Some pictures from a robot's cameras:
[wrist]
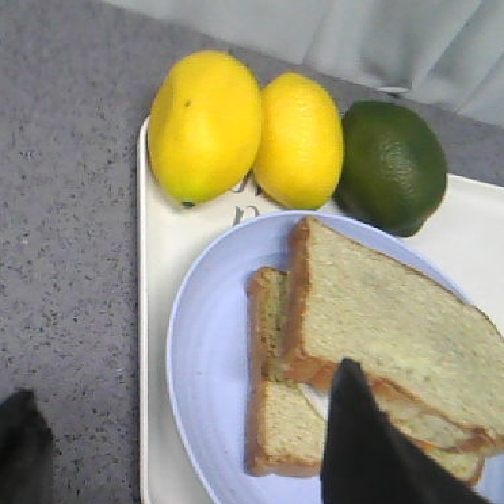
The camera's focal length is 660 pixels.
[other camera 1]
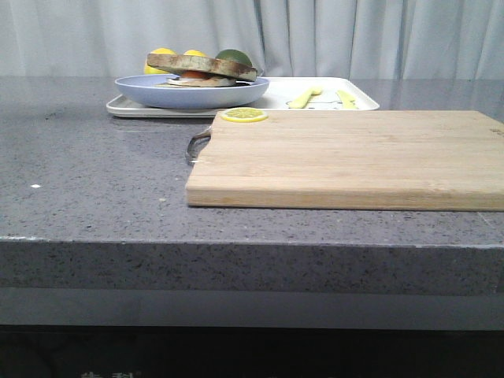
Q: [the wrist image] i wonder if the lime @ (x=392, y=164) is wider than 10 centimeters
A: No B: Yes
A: A
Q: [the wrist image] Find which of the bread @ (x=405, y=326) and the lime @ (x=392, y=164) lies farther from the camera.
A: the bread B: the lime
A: B
